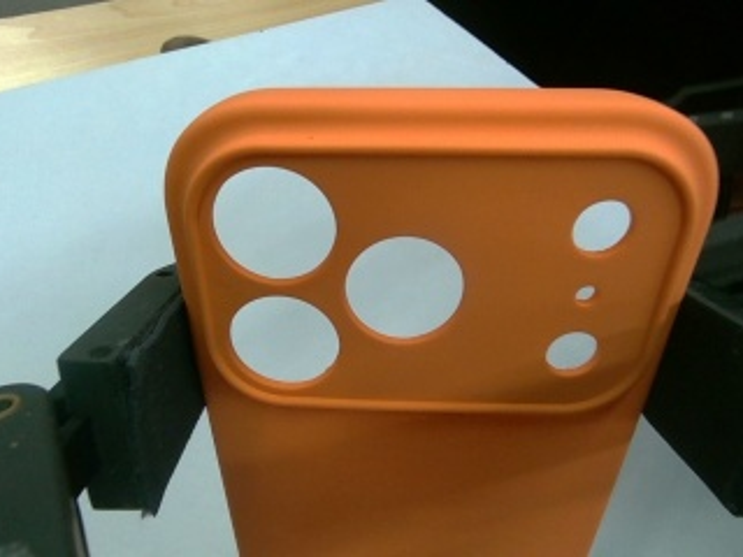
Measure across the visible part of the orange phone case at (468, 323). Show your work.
Physical span ≈ 7.4 cm
Endpoints: (191, 323), (669, 323)
Apparent span = 669 - 191 = 478 px
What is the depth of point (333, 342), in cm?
26.2
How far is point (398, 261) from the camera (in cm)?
30.5
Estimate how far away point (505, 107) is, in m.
0.064
